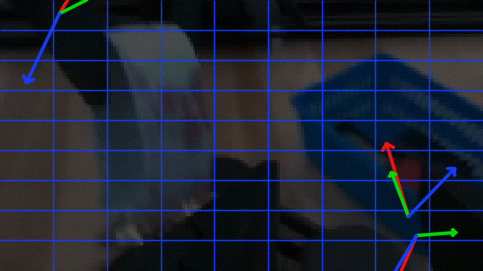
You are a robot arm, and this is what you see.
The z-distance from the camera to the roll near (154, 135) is one hundred twenty-four millimetres.
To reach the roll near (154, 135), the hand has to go left.
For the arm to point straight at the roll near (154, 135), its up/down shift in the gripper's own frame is four millimetres up.
